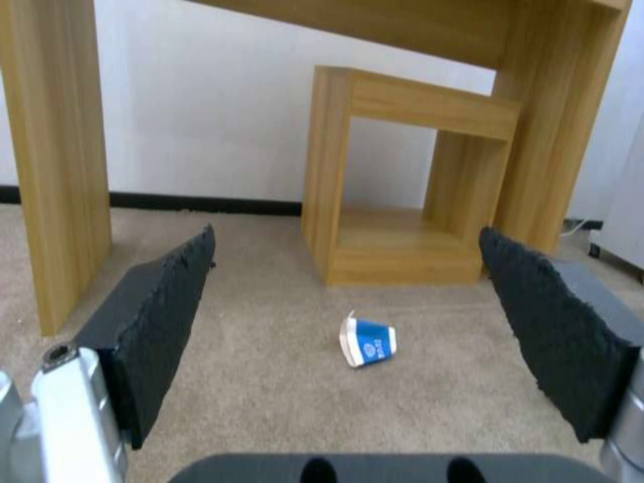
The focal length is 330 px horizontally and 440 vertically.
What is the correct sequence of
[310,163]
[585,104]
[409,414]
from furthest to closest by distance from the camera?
[310,163] → [585,104] → [409,414]

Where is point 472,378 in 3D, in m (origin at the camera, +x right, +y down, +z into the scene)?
(0.352, 0.239, 0.747)

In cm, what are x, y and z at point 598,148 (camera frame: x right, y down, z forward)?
(156.2, -39.4, 179.3)

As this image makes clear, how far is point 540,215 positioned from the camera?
38.93 inches

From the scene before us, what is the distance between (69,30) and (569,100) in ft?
4.136

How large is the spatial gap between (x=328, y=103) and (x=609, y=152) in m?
1.843

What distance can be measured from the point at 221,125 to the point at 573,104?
1.141 metres

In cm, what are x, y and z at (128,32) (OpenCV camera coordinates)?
(-64.3, -52.2, 106.2)

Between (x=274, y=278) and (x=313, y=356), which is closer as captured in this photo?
(x=313, y=356)

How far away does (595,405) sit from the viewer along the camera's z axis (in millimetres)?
74

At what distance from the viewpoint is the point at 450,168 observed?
125.2 centimetres

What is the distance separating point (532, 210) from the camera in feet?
3.322

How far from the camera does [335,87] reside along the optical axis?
0.921 meters

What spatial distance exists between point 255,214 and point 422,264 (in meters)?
0.689

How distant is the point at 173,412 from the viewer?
1.855 feet

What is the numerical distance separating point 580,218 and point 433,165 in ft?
4.032

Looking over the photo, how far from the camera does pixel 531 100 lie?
1017 mm

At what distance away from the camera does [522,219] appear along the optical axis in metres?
1.049

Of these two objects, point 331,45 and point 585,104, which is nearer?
point 585,104

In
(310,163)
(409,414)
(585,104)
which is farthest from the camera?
(310,163)

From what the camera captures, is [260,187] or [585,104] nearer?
[585,104]

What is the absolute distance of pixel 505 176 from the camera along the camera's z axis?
1.110 metres

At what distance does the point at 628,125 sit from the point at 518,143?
52.71 inches
